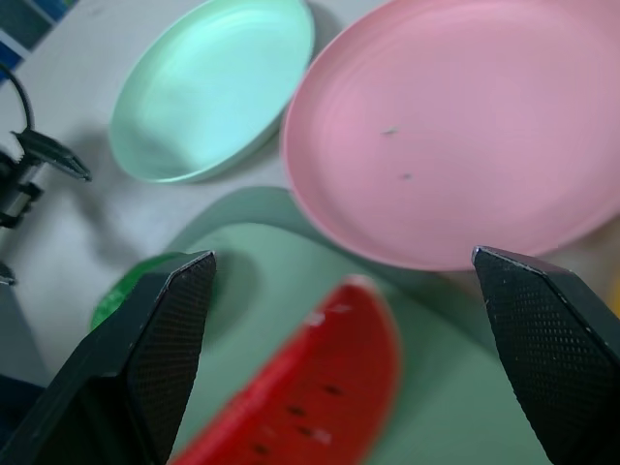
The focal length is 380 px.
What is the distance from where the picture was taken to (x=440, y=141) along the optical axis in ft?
0.680

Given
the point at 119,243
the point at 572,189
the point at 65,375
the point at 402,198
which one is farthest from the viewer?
the point at 119,243

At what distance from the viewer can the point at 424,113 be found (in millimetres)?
218

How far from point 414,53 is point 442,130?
0.062 meters

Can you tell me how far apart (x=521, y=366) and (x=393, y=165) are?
14.9cm

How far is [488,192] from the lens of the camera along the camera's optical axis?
0.604 ft

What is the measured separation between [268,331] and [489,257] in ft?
0.450

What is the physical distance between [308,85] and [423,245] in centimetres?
13.0

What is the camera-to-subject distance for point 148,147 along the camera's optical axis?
31.3 cm

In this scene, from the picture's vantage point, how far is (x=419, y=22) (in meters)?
0.242

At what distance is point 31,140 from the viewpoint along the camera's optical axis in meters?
0.266

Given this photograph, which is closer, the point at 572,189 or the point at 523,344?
the point at 523,344

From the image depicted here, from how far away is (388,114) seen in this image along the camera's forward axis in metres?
0.228

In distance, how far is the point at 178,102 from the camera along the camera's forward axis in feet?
1.061

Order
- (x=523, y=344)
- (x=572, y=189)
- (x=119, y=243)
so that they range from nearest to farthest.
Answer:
(x=523, y=344)
(x=572, y=189)
(x=119, y=243)

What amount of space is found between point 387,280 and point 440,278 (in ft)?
0.082

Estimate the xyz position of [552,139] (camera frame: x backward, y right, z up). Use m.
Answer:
(-0.181, 0.118, 0.044)

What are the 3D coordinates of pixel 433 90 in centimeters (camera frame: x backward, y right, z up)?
(-22.1, 7.5, 8.2)

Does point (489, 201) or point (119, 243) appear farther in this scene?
point (119, 243)

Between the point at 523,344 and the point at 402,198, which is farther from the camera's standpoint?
the point at 402,198

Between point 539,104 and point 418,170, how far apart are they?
6.6 cm

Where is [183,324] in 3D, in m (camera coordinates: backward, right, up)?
(-0.078, -0.025, -0.019)

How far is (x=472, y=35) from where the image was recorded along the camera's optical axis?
0.223 meters
